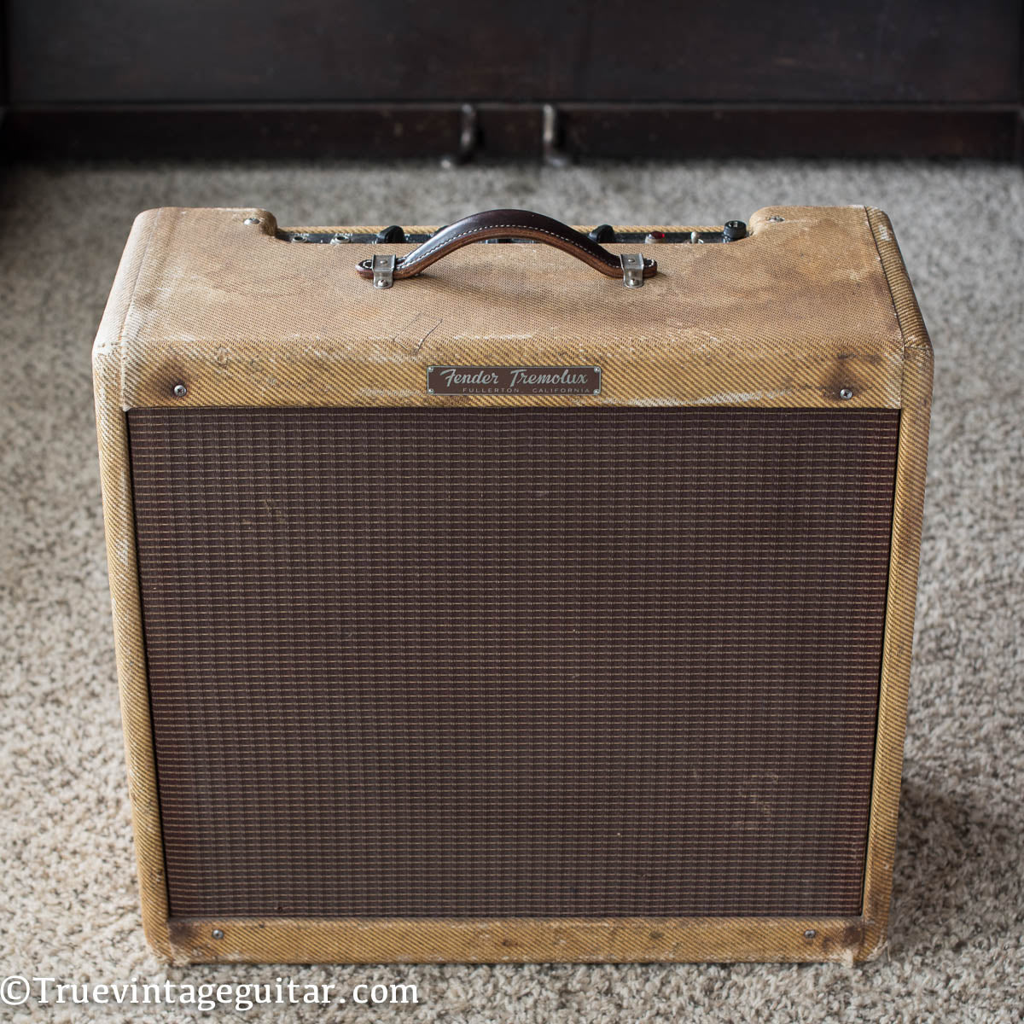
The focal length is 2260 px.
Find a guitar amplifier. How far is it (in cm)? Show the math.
Location: (511, 582)
Edge pixels: (112, 575), (910, 588)
Size in pixels = √((910 − 112)² + (588 − 575)²) = 798 px
Actual size ≈ 56.3 cm
Depth = focal length × actual size / size in pixels = 2260 × 56.3 / 798 = 159.4 cm
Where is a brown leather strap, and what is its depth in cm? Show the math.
Location: (507, 230)
Edge pixels: (355, 265), (654, 261)
Size in pixels = √((654 − 355)² + (265 − 261)²) = 299 px
Actual size ≈ 20.5 cm
Depth = focal length × actual size / size in pixels = 2260 × 20.5 / 299 = 154.9 cm
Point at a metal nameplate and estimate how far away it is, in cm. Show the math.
Location: (513, 379)
Edge pixels: (427, 379), (599, 381)
Size in pixels = √((599 − 427)² + (381 − 379)²) = 172 px
Actual size ≈ 11.5 cm
Depth = focal length × actual size / size in pixels = 2260 × 11.5 / 172 = 151.1 cm
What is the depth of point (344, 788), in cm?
165.8
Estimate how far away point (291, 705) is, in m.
1.62
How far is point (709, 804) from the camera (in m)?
1.66
